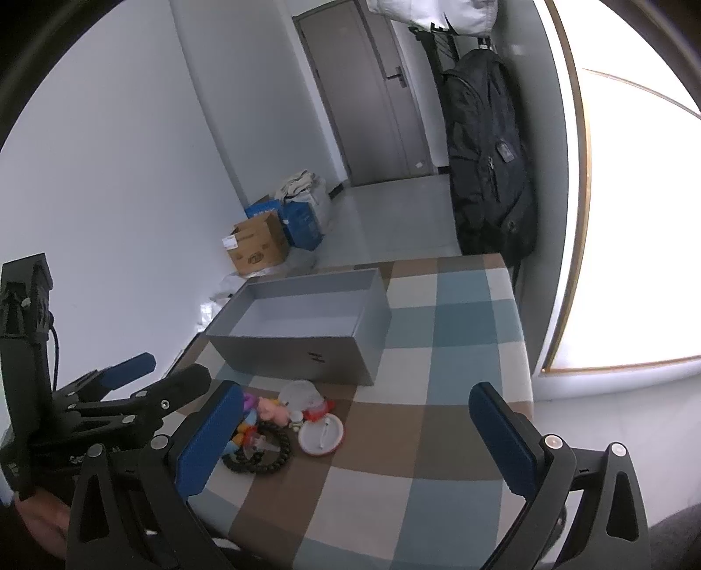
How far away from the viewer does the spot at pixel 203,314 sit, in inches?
43.5 in
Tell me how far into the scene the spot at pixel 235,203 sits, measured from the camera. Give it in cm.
130.3 cm
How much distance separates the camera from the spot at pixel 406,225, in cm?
150.5 cm
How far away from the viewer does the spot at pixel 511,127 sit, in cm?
32.4 cm
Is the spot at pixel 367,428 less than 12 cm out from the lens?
no
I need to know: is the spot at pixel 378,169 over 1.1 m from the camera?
yes
